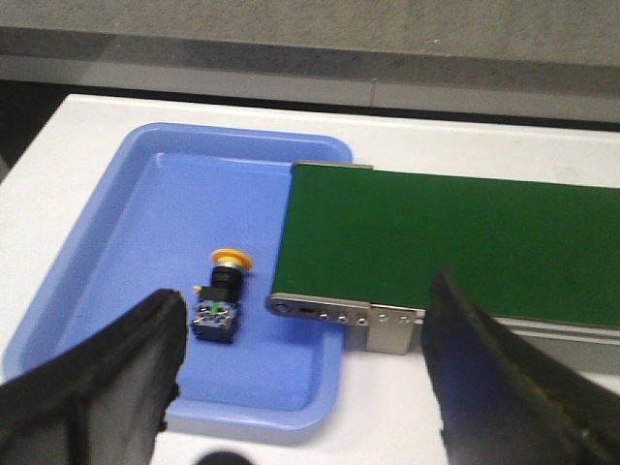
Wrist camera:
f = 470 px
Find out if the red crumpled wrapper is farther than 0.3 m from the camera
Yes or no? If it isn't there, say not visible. not visible
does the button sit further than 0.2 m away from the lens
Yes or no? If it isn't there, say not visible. yes
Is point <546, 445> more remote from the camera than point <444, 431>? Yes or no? no
